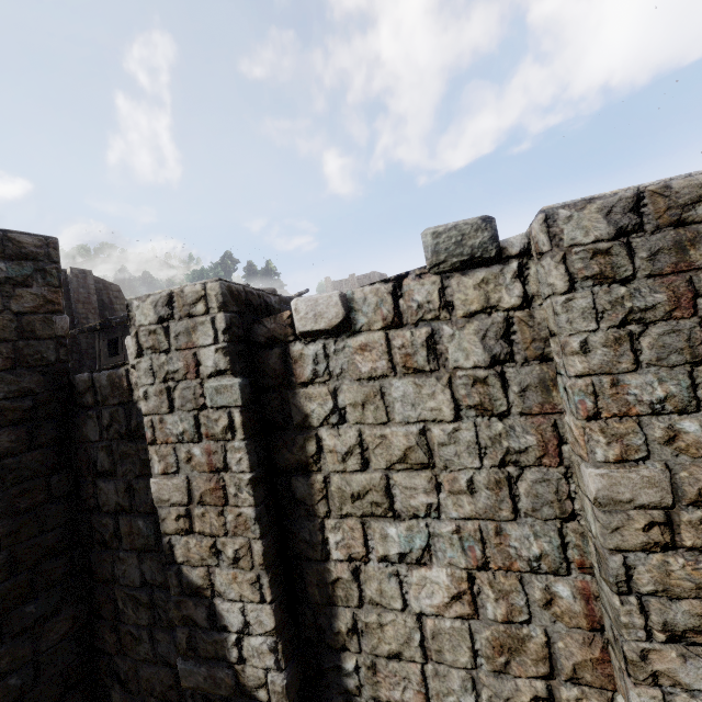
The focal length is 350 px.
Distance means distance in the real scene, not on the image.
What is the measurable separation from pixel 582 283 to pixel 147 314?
4.19 metres

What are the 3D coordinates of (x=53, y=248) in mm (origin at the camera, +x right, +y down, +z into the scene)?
(-4229, -1456, 4984)

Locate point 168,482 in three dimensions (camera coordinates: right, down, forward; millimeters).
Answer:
(-1993, 1430, 3830)

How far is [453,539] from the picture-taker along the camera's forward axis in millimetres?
3363

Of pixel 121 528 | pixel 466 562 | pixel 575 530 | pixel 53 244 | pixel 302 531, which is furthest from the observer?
pixel 53 244

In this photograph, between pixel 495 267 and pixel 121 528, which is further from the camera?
pixel 121 528

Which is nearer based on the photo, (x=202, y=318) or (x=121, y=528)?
(x=202, y=318)

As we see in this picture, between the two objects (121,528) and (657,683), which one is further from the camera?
(121,528)

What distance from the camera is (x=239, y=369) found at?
3660 millimetres

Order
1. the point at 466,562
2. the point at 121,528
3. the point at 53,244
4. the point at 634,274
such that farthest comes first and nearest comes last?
the point at 53,244, the point at 121,528, the point at 466,562, the point at 634,274

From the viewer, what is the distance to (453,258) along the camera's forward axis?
3260mm

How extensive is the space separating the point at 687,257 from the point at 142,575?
6.51 metres

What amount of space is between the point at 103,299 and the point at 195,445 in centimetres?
2610

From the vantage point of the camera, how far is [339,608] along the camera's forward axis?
372 cm

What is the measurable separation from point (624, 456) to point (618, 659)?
1.71m

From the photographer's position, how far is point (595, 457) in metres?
2.66

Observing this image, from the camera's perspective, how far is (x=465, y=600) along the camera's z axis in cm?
334

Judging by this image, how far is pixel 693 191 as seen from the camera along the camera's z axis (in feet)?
8.08

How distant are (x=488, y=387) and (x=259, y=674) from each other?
368cm

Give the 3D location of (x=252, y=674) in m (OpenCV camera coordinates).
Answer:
(-1.00, 3.29, 3.58)

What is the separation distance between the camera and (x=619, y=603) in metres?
2.65

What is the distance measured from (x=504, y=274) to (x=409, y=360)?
3.80ft

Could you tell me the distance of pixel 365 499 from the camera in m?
3.61
